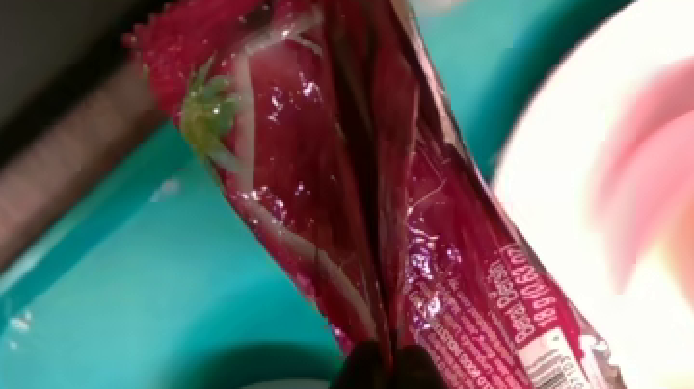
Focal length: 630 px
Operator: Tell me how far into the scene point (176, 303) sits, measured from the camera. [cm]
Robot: 23.3 cm
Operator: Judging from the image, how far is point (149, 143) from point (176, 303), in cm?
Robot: 6.6 cm
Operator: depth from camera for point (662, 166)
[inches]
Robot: 7.7 in
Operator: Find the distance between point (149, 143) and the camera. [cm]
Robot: 19.6 cm
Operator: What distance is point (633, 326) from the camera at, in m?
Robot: 0.208 m
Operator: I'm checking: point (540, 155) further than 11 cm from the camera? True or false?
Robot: true
